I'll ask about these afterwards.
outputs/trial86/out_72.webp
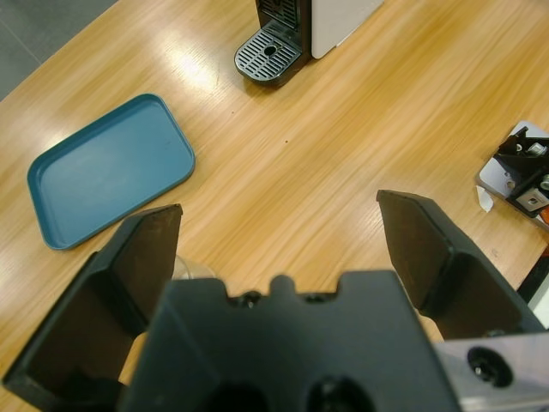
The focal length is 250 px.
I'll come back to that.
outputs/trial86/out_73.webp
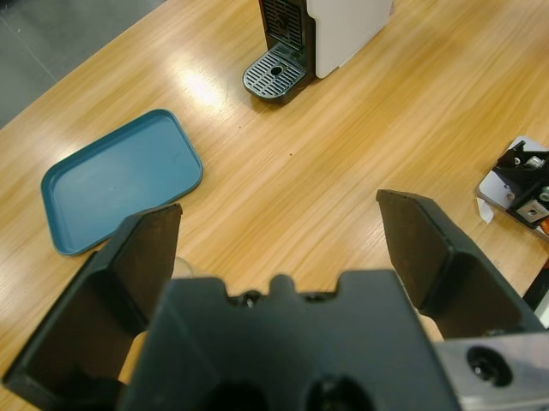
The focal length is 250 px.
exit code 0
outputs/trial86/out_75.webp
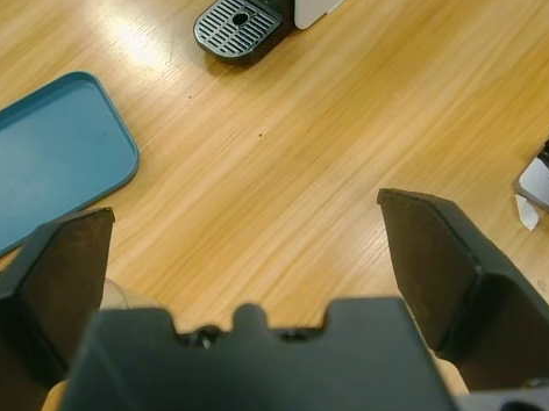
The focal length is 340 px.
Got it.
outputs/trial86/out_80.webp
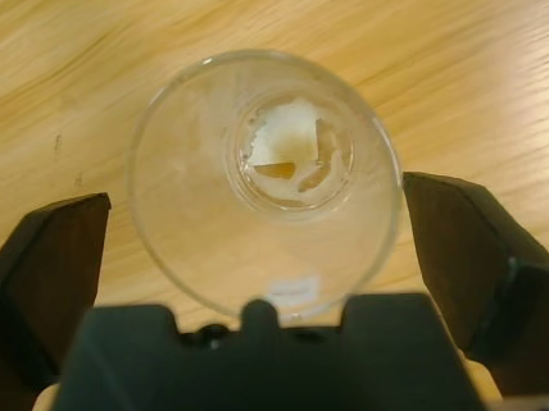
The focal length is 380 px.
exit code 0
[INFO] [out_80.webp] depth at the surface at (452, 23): 151 millimetres
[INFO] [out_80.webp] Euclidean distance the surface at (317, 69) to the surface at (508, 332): 123 millimetres
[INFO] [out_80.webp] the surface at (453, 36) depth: 152 millimetres
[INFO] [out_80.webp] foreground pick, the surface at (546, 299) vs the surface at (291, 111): the surface at (546, 299)
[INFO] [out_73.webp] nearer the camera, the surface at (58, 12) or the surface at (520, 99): the surface at (520, 99)
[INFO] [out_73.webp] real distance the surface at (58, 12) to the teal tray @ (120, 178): 2854 millimetres
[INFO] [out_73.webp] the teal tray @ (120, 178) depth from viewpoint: 397 millimetres
